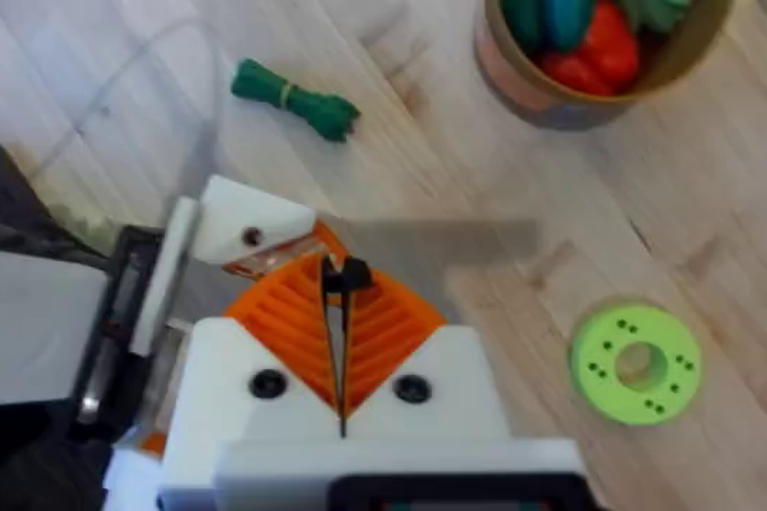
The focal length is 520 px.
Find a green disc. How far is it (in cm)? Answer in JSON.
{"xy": [644, 402], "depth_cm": 38.4}
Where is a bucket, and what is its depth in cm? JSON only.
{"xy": [553, 105], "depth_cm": 34.5}
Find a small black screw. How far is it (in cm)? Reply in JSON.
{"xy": [411, 385], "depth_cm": 14.2}
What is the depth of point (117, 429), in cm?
23.4
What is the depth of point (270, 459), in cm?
10.9
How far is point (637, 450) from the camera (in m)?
0.405
